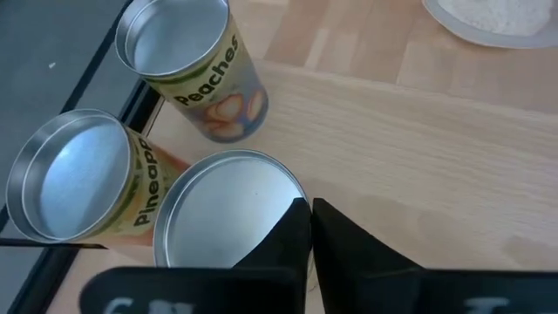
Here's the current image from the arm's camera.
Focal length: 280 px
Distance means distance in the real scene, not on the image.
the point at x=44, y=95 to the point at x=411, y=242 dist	198 cm
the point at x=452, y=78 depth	27 cm
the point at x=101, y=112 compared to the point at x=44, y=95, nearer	the point at x=101, y=112
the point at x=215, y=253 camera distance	12 cm
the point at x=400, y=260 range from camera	6 cm
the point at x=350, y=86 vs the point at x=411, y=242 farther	the point at x=350, y=86
